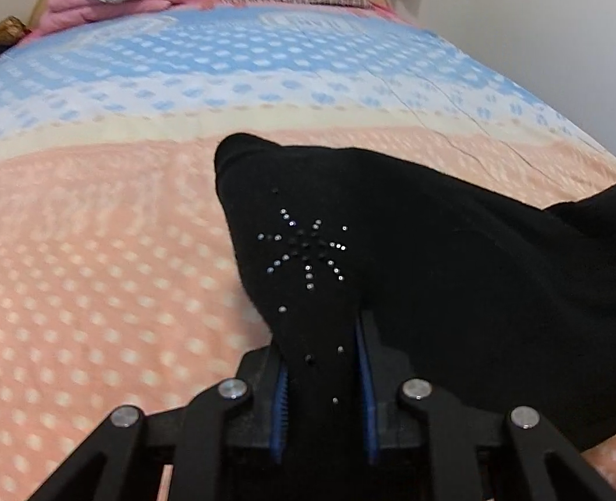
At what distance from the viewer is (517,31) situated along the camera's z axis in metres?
1.189

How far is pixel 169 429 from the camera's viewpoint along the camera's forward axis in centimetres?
6.9

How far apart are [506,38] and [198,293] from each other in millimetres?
1757

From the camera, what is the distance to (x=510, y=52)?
1.275 m

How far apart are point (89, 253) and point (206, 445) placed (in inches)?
8.92

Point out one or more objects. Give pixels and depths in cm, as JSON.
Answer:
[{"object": "bed cover", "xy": [43, 287], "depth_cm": 20.5}]

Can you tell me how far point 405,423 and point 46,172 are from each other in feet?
1.290

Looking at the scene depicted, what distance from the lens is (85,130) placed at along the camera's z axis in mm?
357

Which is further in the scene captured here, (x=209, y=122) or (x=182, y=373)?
(x=209, y=122)

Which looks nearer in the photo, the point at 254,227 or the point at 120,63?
the point at 254,227

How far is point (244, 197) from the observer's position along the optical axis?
0.141 m

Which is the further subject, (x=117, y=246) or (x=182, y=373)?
(x=117, y=246)

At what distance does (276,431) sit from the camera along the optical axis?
6.9 centimetres

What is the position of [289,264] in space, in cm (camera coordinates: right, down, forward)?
(-0.6, 0.5, 11.7)

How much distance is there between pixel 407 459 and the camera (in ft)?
0.210

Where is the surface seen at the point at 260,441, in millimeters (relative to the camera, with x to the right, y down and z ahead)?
(-10, 39, 65)

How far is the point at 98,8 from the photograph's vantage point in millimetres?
858

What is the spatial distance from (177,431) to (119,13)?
1.334 metres
